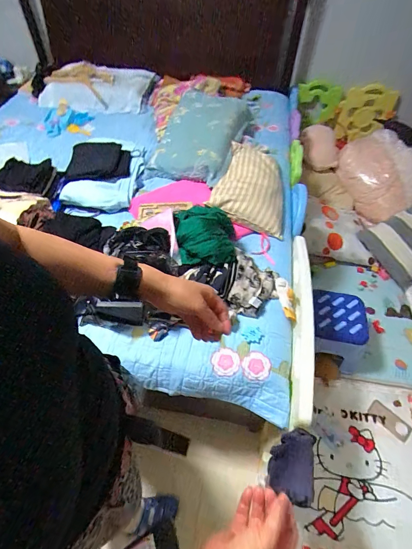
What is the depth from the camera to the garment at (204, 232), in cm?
104.8
